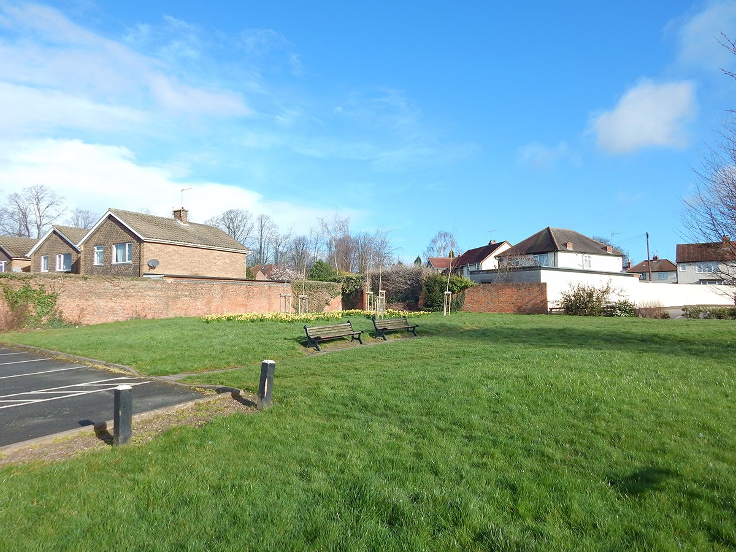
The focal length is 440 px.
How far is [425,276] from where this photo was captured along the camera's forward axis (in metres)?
31.0

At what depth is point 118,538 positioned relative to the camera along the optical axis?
321 cm

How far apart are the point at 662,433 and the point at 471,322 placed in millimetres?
16080

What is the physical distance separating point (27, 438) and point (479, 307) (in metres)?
27.1

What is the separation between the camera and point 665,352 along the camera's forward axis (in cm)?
1090

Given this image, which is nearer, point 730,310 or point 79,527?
point 79,527

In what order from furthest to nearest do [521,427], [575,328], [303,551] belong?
[575,328] > [521,427] > [303,551]

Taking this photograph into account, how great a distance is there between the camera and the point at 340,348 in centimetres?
1368

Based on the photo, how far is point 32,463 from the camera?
461 centimetres

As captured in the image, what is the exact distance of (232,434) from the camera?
545 centimetres

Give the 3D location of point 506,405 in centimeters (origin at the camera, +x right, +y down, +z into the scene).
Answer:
(192, 178, 614)

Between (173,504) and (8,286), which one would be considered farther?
(8,286)

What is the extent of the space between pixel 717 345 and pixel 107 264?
35770 mm

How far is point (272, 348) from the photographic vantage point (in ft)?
41.8

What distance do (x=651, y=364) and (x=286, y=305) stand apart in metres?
22.6

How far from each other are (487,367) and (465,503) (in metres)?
4.99

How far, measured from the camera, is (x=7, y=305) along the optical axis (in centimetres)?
1927

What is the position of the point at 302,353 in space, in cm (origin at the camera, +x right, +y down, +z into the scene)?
(-186, 221, 1266)

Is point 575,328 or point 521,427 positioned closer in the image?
point 521,427

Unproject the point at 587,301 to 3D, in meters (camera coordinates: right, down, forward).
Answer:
(13.45, 1.56, 27.28)

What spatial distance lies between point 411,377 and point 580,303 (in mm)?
23084

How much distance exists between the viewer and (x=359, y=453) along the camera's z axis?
4754 mm

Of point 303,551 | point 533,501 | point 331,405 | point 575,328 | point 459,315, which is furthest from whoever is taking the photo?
point 459,315
